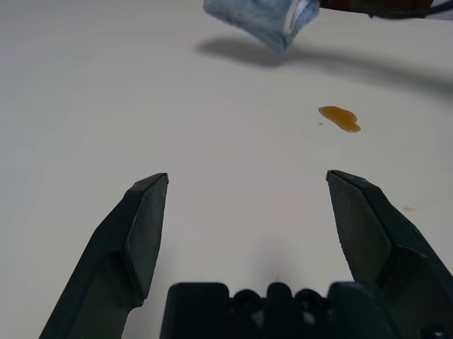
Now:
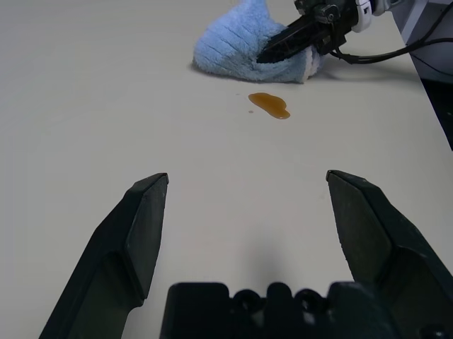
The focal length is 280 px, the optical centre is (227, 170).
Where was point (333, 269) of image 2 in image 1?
hidden
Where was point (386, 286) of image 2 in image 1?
on the gripper
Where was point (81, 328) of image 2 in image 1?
on the gripper
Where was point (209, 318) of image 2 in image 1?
on the gripper
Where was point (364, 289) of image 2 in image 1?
on the gripper
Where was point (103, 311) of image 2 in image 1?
on the gripper
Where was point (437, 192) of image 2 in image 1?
out of view
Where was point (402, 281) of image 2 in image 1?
on the gripper
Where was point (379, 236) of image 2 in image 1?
on the gripper
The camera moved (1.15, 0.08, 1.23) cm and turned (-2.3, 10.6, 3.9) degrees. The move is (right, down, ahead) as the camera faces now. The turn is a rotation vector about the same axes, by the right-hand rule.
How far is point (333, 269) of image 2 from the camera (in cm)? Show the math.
Match in image 1: hidden, so can't triangulate
Depth ≈ 17.3 cm
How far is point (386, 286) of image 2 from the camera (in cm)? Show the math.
Match in image 1: it moves with the camera, so can't triangulate
Depth ≈ 8.1 cm
